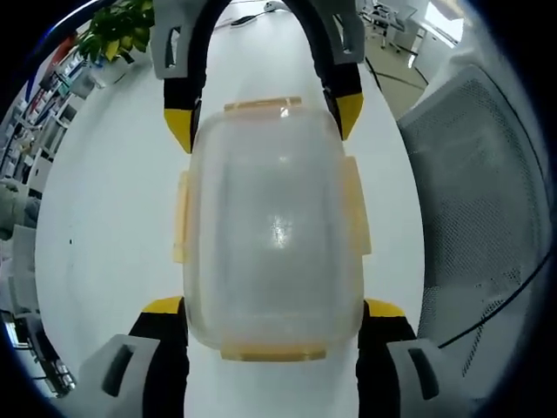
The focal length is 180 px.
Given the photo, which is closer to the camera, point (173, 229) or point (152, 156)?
point (173, 229)

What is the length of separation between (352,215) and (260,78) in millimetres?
262

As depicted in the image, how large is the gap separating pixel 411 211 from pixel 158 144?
0.343 meters

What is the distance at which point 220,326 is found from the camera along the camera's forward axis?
94mm

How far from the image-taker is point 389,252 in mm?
161

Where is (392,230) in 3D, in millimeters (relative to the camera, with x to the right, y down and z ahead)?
(124, 16, 166)

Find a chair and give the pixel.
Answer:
(475, 192)

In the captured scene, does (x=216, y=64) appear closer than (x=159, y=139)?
No

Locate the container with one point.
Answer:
(271, 231)

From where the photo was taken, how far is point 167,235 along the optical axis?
0.180 meters

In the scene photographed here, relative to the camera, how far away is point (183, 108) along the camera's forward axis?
0.089 meters

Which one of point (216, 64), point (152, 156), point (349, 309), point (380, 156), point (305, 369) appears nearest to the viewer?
point (349, 309)

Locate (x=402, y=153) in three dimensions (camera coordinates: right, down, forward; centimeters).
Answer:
(16.3, -7.9, 18.7)

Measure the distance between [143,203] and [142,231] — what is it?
0.037 meters

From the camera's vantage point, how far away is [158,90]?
25.9 centimetres

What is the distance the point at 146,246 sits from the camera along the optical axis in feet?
0.587

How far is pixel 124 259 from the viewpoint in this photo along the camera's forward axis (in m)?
0.177

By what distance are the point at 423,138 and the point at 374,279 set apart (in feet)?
0.656

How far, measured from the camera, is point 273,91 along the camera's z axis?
8.77 inches

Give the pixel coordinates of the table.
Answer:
(104,236)
